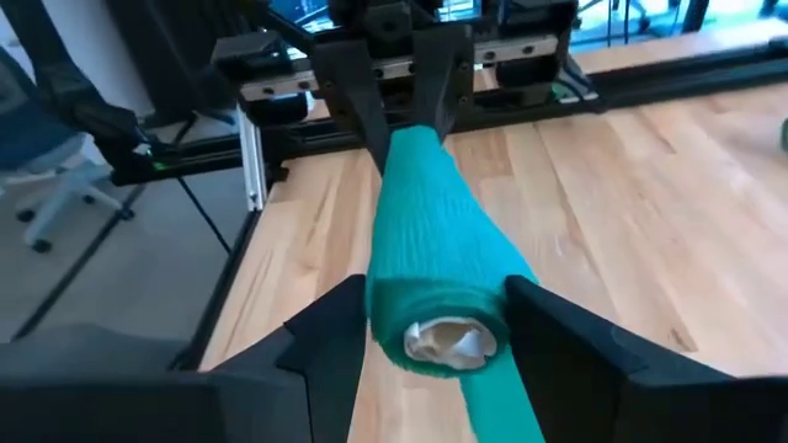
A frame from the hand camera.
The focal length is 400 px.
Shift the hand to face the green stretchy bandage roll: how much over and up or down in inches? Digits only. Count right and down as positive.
[0.0, -0.4]
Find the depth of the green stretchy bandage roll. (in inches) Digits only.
4.0
